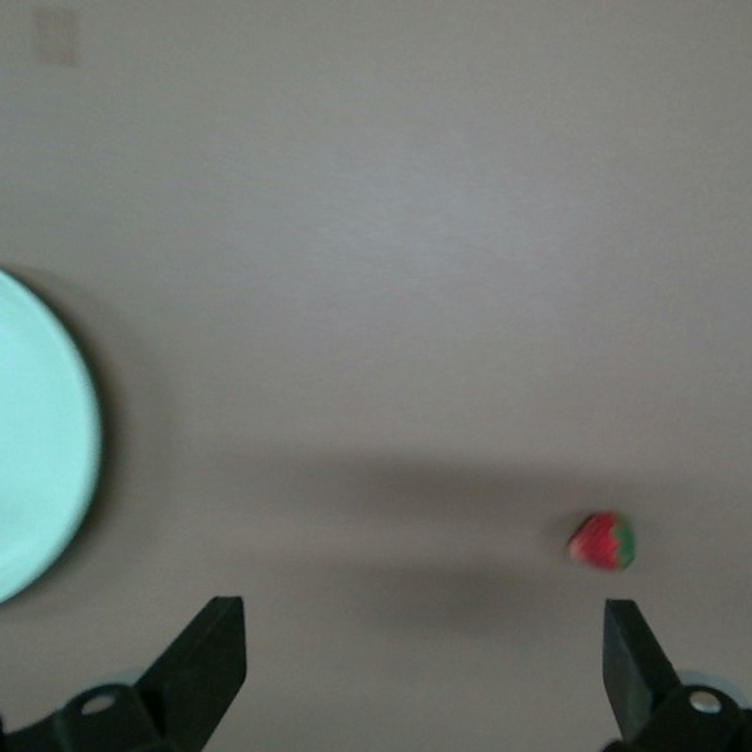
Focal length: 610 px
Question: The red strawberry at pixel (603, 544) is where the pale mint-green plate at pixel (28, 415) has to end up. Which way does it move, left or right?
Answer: Right

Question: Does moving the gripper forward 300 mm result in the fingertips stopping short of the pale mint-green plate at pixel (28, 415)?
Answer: No

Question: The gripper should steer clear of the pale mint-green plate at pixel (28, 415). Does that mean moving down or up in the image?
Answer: Down

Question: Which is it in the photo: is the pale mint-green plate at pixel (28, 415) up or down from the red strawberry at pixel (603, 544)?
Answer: Up

